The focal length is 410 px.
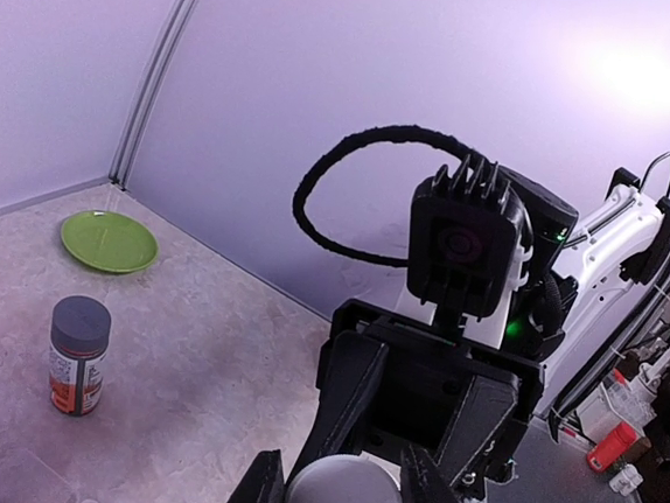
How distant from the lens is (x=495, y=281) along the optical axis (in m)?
0.131

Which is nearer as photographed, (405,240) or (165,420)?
(165,420)

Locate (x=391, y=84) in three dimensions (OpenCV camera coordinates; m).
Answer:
(0.091, -0.269, 0.624)

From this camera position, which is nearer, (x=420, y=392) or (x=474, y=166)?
(x=474, y=166)

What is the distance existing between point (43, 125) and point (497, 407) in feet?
2.223

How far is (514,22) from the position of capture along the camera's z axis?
547mm

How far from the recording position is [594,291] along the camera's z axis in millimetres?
395

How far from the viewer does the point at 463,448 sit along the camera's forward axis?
4.82 inches

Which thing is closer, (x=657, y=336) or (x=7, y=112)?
(x=7, y=112)

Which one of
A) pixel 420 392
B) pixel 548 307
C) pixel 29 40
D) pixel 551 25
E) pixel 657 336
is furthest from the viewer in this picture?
pixel 657 336

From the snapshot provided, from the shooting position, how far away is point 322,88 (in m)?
0.651

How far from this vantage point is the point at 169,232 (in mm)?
667

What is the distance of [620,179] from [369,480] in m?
0.428

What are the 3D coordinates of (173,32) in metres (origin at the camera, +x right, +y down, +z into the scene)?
(-0.298, -0.407, 0.651)

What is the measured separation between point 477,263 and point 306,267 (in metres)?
0.631

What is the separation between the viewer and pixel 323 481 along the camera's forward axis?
0.086 metres

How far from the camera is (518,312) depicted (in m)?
0.250

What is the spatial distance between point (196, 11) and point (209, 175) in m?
0.320

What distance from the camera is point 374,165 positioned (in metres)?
0.675

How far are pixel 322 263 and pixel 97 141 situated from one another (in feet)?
1.576

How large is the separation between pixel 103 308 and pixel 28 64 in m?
0.391

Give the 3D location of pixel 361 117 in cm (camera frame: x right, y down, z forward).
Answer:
(4.3, -22.0, 65.2)

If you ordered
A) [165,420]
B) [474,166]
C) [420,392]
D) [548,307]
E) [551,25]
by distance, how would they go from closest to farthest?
[474,166]
[420,392]
[548,307]
[165,420]
[551,25]
